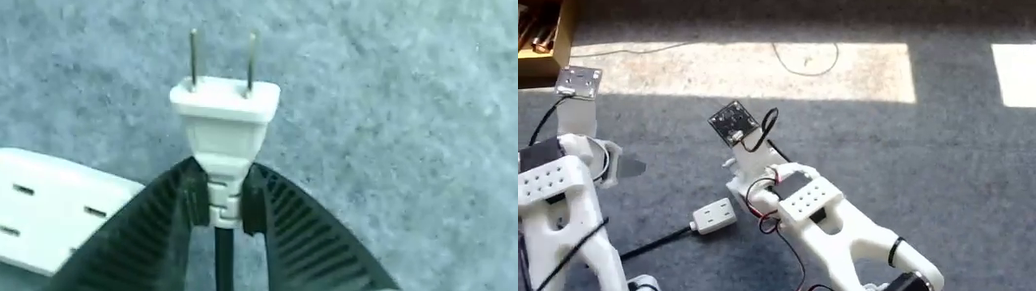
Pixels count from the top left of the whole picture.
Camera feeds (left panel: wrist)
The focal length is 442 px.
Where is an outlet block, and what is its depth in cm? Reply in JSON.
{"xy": [32, 210], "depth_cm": 14.5}
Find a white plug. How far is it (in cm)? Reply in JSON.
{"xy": [224, 116], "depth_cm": 11.4}
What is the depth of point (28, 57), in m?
0.15
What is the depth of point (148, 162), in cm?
15.1
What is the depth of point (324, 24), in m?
0.16
